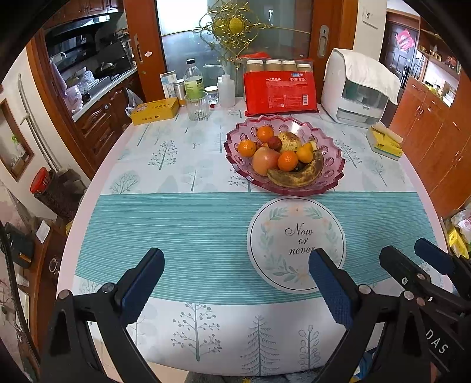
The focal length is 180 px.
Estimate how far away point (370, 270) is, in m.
0.274
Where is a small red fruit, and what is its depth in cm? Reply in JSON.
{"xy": [275, 143], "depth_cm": 39.5}
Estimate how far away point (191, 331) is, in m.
0.234
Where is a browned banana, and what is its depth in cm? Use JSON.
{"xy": [297, 176], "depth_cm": 35.3}
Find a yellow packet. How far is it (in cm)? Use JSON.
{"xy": [384, 141], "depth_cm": 44.3}
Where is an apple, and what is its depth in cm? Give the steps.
Position in the image: (265, 160)
Opposite edges: (258, 174), (271, 149)
Size in pixels = √((271 - 258)² + (174 - 149)²) = 28 px
Physical size ≈ 6.2 cm
Depth = focal length × physical size / size in pixels = 180 × 6.2 / 28 = 39.9 cm
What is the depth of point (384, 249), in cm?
10.8
